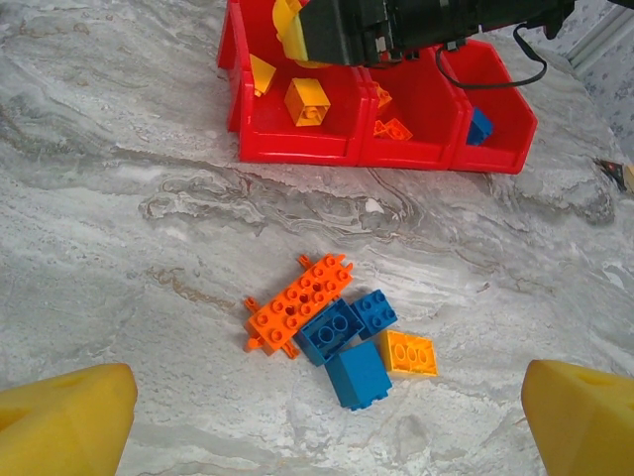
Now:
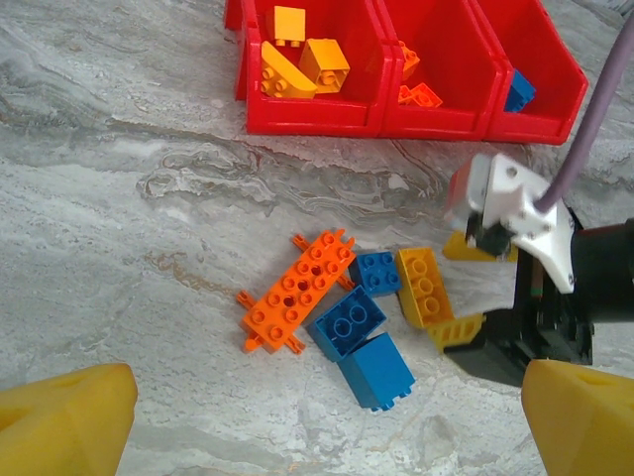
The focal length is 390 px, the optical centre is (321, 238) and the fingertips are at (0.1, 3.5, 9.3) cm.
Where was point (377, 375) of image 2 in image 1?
[360, 377]
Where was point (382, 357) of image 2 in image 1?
[365, 361]
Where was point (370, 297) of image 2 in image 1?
[351, 308]
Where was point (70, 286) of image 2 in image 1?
[79, 297]
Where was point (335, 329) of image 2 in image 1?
[319, 336]
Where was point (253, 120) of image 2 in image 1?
[245, 150]
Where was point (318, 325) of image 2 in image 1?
[304, 333]
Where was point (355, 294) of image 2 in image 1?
[336, 305]
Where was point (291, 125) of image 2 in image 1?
[279, 154]
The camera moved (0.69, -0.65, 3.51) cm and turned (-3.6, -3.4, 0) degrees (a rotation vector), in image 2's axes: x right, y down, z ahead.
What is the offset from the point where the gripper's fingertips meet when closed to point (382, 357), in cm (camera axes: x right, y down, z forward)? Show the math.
Match in image 1: (365, 361)
Lens distortion: small
With the camera's turn undone = (365, 361) rotated by (3.6, 3.4, 0) degrees = (388, 335)
Parallax in y = 335 - 357 = -22 px
Pixels from centre = 335 - 238 = 97 px
Depth = (focal length * move down - pixels from centre * move ahead) / parallax = (390 * (-0.65) - 97 * 3.51) / (-22) = (-253.5 - 340.47) / (-22) = -593.97 / (-22) = 27.0 cm
Right of the camera = (x - centre x) * depth / focal length = (382 - 321) * 27.0 / 390 = 4.2 cm
Down from the camera = (y - centre y) * depth / focal length = (357 - 238) * 27.0 / 390 = 8.2 cm
Offset = (right, down, depth) - fingertips = (4.2, 8.2, 27.0) - (0.1, 3.5, 9.3) = (4.1, 4.7, 17.7) cm
Would the fingertips close on that exact spot? no
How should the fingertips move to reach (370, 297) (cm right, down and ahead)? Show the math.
Match in image 1: (351, 308)
Lens distortion: small
With the camera's turn undone = (351, 308) rotated by (3.6, 3.4, 0) degrees = (374, 283)
Parallax in y = 283 - 297 = -14 px
Pixels from centre = 283 - 238 = 45 px
Depth = (focal length * move down - pixels from centre * move ahead) / parallax = (390 * (-0.65) - 45 * 3.51) / (-14) = (-253.5 - 157.95) / (-14) = -411.45 / (-14) = 29.4 cm
Right of the camera = (x - centre x) * depth / focal length = (370 - 321) * 29.4 / 390 = 3.7 cm
Down from the camera = (y - centre y) * depth / focal length = (297 - 238) * 29.4 / 390 = 4.4 cm
Offset = (right, down, depth) - fingertips = (3.7, 4.4, 29.4) - (0.1, 3.5, 9.3) = (3.6, 0.9, 20.1) cm
Would the fingertips close on that exact spot? no
